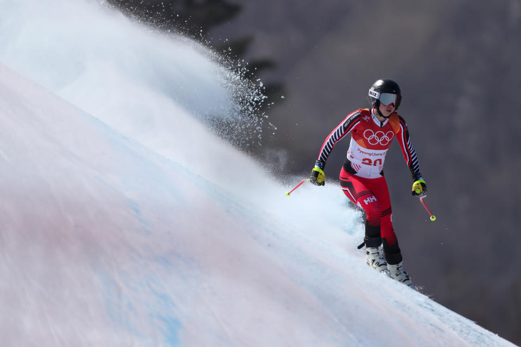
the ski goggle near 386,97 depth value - 4.08 m
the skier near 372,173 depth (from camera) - 4.41 m
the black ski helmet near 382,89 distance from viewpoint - 4.09 m
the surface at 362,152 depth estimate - 4.37 m
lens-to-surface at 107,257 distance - 2.34 m
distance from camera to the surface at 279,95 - 6.04 m
